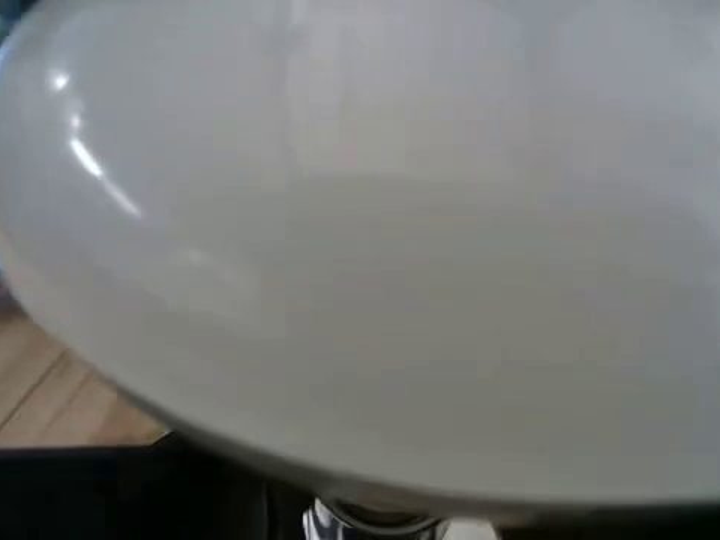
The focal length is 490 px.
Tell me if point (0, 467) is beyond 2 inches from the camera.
No.
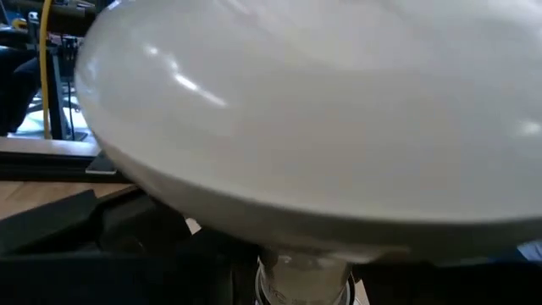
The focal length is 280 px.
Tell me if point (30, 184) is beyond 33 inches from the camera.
No.
